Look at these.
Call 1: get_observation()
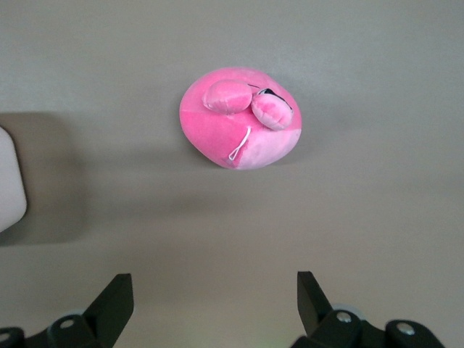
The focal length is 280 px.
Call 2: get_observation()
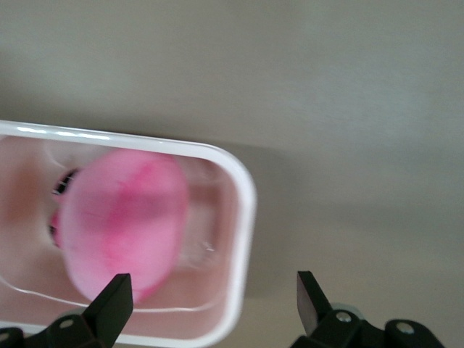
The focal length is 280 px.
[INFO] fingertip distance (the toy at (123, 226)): 15.8 cm
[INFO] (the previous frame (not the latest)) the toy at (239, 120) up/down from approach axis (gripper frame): Up 10.6 cm
